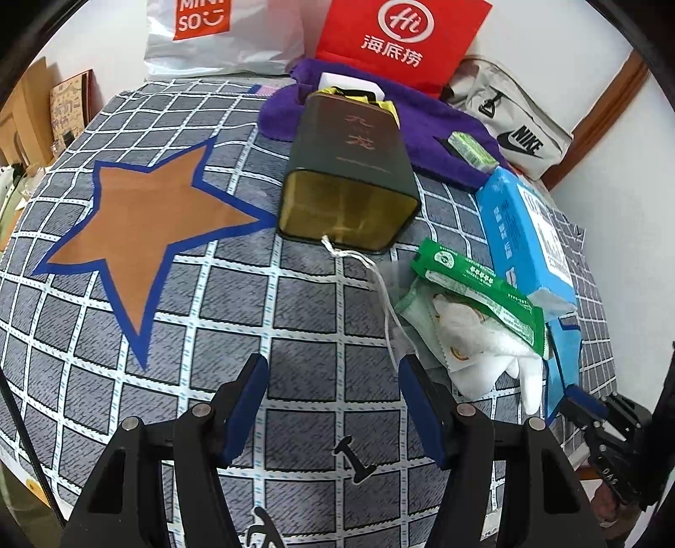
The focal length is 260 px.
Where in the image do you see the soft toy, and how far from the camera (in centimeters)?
(484, 354), 13.9 centimeters

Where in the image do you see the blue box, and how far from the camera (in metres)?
(523, 235), 0.185 metres

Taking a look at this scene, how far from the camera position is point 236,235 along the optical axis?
0.158m

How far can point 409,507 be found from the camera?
0.114 m

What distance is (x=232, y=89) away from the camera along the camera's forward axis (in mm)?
237

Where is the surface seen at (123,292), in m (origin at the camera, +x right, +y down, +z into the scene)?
(-0.129, 0.000, 0.121)

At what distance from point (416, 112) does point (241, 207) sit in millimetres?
349

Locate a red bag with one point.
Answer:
(401, 38)

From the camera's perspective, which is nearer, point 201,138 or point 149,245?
point 149,245

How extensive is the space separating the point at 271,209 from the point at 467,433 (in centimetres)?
17.2

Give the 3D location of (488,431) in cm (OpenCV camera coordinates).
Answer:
(4.7, 4.2, 6.1)

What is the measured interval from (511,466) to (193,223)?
208 mm

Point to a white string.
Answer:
(385, 299)

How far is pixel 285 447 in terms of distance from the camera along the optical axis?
116 millimetres

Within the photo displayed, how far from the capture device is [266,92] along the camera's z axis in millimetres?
250

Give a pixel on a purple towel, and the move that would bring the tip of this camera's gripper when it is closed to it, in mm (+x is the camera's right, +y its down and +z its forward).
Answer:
(426, 122), offset (148, -303, 196)

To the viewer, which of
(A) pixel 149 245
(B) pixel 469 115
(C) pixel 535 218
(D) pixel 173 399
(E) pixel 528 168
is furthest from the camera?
(E) pixel 528 168

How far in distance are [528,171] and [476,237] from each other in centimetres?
39.9

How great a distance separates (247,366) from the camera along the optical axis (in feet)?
0.330

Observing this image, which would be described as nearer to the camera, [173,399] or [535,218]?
[173,399]

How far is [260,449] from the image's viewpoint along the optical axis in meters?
0.112

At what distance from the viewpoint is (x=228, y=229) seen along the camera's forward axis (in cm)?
15.8

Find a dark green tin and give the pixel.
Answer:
(349, 168)
